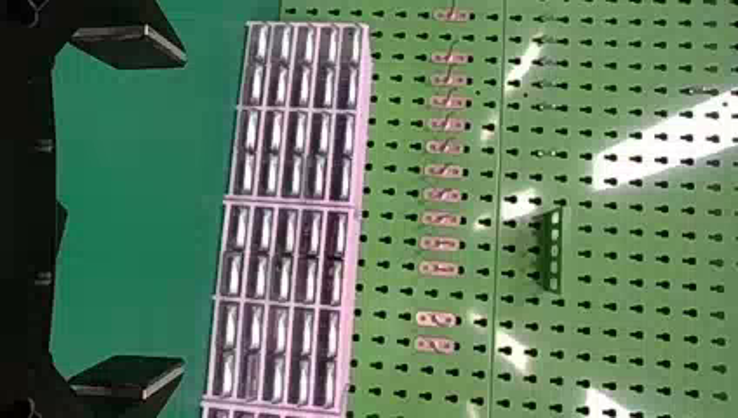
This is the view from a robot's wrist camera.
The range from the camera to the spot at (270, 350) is 0.61m.
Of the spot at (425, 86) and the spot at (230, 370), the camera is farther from the spot at (425, 86).
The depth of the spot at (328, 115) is 0.65m.
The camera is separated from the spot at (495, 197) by 0.76m.
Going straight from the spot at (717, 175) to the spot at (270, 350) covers 0.92m.
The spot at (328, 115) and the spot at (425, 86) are 0.26m apart.
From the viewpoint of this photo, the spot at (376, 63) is 0.82m away.
